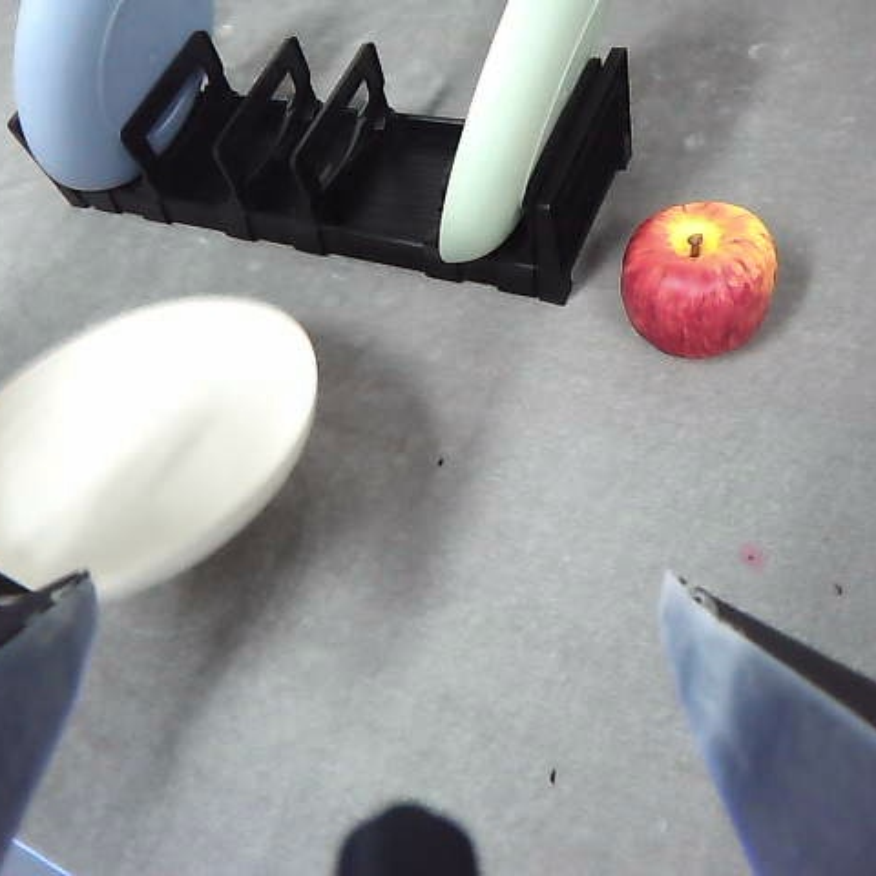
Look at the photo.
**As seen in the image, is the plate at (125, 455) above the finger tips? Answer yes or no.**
yes

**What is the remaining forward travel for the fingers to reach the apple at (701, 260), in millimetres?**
270 millimetres

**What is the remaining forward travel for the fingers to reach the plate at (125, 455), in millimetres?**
306 millimetres

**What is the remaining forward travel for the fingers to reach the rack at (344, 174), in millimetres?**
444 millimetres

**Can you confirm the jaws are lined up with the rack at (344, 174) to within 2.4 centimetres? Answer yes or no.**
no

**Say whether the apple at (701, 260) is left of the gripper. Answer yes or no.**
no

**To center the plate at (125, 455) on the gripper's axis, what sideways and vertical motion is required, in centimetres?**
left: 15.0 centimetres; down: 10.3 centimetres

